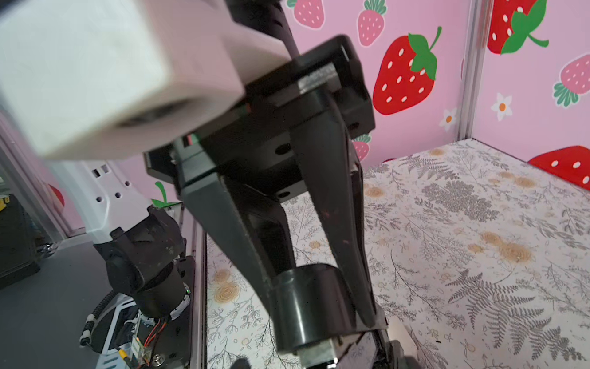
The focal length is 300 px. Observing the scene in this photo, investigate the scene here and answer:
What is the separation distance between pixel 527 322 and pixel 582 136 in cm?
42.9

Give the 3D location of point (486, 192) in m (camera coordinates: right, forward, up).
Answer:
(0.389, 0.567, -0.015)

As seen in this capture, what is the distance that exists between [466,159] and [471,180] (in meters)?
0.10

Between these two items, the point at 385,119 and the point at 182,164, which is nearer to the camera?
the point at 182,164

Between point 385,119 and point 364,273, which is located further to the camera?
point 385,119

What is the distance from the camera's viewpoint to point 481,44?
72.0 centimetres

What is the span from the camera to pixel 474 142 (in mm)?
751

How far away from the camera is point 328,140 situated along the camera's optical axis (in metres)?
0.11

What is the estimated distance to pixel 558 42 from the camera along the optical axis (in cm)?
55.7

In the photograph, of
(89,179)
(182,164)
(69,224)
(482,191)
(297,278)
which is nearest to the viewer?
(297,278)

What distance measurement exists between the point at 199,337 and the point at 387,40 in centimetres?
67.3

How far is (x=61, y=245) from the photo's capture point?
2.164ft

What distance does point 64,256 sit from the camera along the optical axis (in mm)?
625

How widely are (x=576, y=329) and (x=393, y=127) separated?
0.56 m

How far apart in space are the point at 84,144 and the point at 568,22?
2.580 ft

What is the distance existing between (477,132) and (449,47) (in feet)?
0.76

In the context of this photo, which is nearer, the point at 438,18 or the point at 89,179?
the point at 89,179

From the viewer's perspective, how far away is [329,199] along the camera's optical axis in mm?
113

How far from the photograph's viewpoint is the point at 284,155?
129 mm

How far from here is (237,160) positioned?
4.79 inches

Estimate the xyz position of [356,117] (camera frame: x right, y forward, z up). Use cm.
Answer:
(3.0, 13.9, 2.9)

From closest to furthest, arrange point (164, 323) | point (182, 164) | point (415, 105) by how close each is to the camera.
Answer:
1. point (182, 164)
2. point (164, 323)
3. point (415, 105)

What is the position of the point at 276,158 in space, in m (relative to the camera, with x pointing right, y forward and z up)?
(-0.007, 0.130, 0.010)
